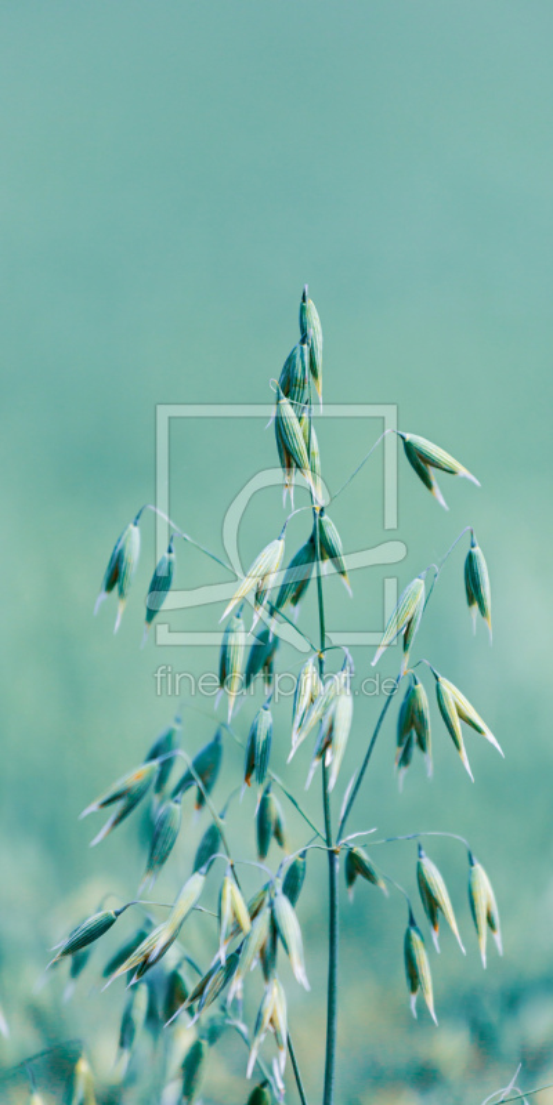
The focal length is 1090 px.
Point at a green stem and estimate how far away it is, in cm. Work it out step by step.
Pixel: (367, 760)
Edge pixels: (338, 837), (398, 676)
Apparent size = √((398 − 338)² + (837 − 676)²) = 172 px
Real size ≈ 4.2 cm
Distance from the camera = focal length × real size ÷ apparent size = 1090 × 4.2 ÷ 172 = 26.6 cm
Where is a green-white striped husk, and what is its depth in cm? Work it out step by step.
Pixel: (313, 337)
Edge pixels: (306, 285), (320, 398)
Apparent size = √((320 − 306)² + (398 − 285)²) = 114 px
Real size ≈ 2.9 cm
Distance from the camera = focal length × real size ÷ apparent size = 1090 × 2.9 ÷ 114 = 27.7 cm
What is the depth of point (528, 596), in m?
0.374
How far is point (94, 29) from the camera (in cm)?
37.5
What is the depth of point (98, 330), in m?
0.377
